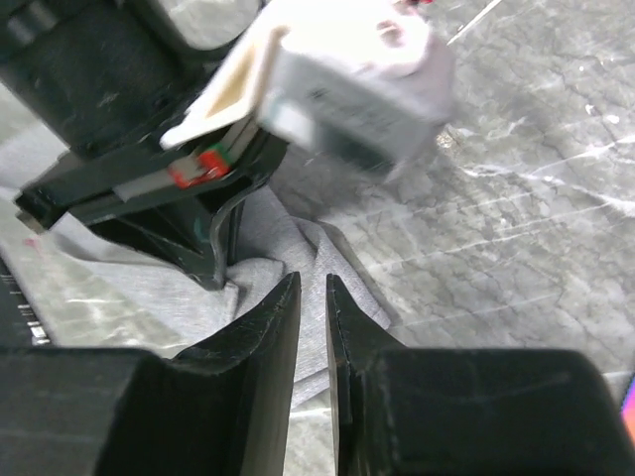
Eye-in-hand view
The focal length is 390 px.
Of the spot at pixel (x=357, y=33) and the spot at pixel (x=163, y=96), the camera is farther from the spot at pixel (x=163, y=96).
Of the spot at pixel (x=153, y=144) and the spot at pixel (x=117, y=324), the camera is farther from the spot at pixel (x=117, y=324).
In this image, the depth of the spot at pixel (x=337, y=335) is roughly 0.088 metres.
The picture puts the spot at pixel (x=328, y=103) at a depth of 0.090 metres.
